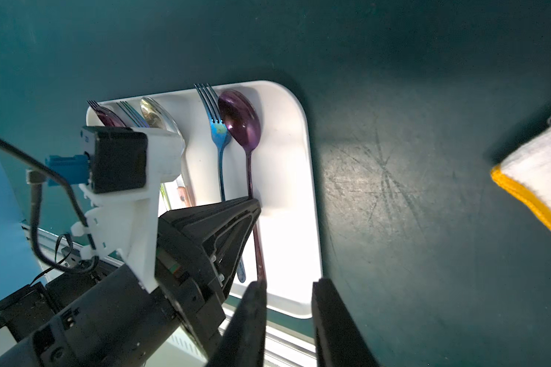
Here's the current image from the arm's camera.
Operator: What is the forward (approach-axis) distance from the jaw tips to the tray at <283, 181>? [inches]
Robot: Approximately 5.2 inches.
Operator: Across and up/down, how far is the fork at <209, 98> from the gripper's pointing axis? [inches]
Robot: Move 2.8 inches left and 1.4 inches up.
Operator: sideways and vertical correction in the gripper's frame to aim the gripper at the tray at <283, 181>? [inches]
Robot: It's 0.2 inches left and 1.1 inches down.
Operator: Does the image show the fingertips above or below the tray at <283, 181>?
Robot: In the image, the fingertips are below the tray at <283, 181>.
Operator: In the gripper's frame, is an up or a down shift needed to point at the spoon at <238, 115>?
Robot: It's up.
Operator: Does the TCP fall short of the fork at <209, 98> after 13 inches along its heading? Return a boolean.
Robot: False
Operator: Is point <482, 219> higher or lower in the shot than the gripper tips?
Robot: Point <482, 219> is higher in the shot.
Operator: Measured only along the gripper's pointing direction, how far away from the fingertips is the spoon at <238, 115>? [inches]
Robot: The spoon at <238, 115>: 5.4 inches.
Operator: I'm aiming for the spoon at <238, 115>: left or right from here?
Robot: Looks like left.
